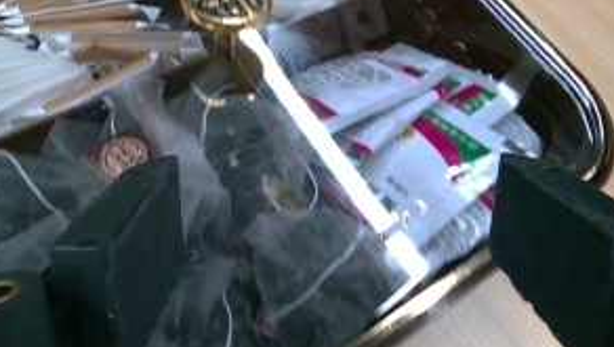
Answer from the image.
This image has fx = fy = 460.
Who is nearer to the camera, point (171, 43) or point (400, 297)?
point (400, 297)

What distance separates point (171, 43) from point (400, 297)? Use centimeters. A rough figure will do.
13

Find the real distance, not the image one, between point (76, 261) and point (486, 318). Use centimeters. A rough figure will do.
20

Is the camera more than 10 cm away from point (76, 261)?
No

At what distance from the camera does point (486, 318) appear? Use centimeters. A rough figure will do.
21

